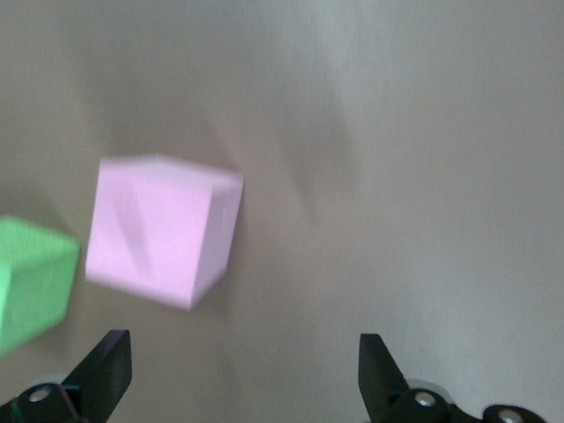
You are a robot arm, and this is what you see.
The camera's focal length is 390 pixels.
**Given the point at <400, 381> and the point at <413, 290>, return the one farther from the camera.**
The point at <413, 290>

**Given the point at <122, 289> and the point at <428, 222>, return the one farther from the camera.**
The point at <122, 289>

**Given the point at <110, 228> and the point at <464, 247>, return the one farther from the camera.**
The point at <464, 247>

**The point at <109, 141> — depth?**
About 25.7 cm

